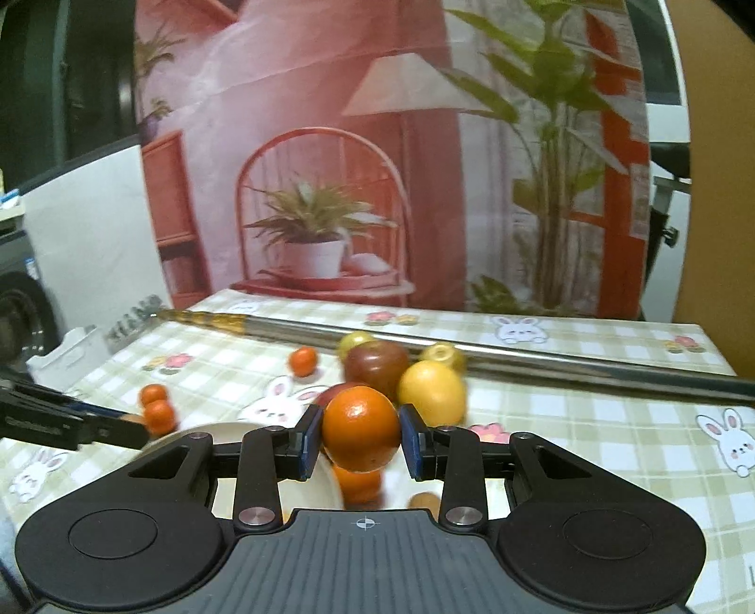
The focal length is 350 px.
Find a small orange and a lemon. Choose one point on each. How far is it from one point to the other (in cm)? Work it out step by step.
Small orange: pixel (360, 421), depth ~ 12.2 cm
Lemon: pixel (428, 384), depth ~ 28.2 cm
Gap across the image ~ 5.6 cm
Depth gap = 28.2 - 12.2 = 16.0 cm
Total distance = sqrt(gap across the image**2 + depth gap**2) = sqrt(5.6**2 + 16.0**2) = 17.0 cm
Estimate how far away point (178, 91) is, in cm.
66.0
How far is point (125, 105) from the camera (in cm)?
194.8
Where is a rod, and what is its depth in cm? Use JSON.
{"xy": [543, 367], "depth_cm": 32.3}
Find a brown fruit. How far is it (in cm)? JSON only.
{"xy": [378, 365], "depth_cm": 31.2}
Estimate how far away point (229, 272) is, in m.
0.868
